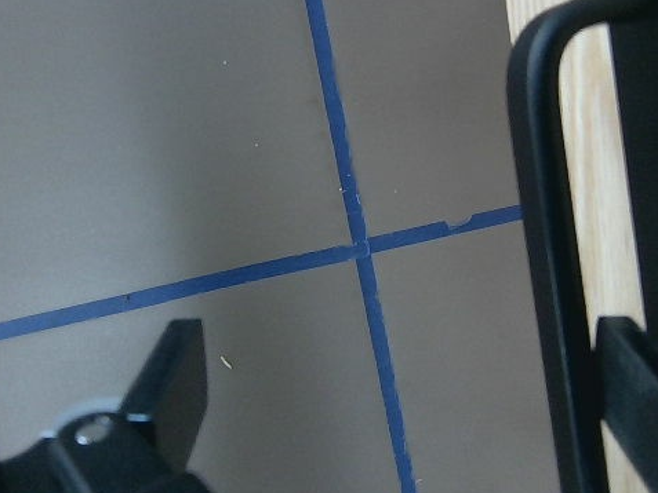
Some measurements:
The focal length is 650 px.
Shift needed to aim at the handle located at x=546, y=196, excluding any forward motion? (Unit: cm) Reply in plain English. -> 3.0 centimetres right and 3.9 centimetres up in the gripper's own frame.
